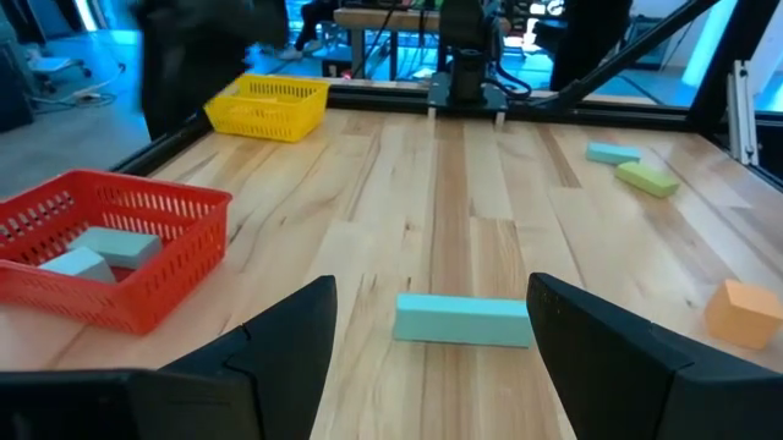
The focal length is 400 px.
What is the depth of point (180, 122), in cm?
26.4
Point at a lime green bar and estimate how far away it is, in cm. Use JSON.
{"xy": [638, 175], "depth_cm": 45.3}
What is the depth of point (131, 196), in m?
0.328
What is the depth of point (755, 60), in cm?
54.9
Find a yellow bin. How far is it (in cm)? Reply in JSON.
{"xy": [270, 108], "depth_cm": 50.7}
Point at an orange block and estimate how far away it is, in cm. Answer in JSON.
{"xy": [743, 312], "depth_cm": 25.8}
